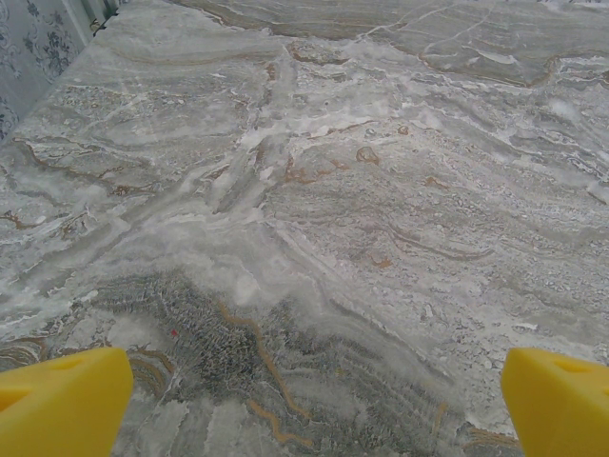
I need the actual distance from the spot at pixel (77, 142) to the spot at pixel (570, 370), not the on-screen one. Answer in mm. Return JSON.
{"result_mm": 277}
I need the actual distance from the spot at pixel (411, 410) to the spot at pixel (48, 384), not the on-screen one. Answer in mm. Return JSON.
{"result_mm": 120}
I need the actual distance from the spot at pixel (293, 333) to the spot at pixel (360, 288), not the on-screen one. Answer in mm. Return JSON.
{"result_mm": 37}
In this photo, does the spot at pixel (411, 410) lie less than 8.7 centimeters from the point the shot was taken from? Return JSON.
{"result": false}
